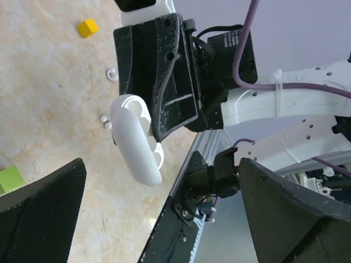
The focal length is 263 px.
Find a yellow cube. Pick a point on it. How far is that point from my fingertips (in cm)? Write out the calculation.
Where the fingertips would meet: at (162, 165), depth ≈ 14.9 cm
Yellow cube: at (88, 27), depth ≈ 48.8 cm
Forward = object depth − fingertip depth = 48.8 − 14.9 = 33.9 cm
Right of the fingertips ≈ -13.9 cm
Down from the fingertips ≈ -21.3 cm
Straight-line distance = √(forward² + right² + down²) = √(33.9² + (-13.9)² + (-21.3)²) = 42.4 cm
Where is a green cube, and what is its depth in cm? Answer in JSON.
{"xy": [6, 179], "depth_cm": 29.8}
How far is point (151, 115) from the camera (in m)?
0.208
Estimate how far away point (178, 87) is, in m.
0.254
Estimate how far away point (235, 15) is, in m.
0.665
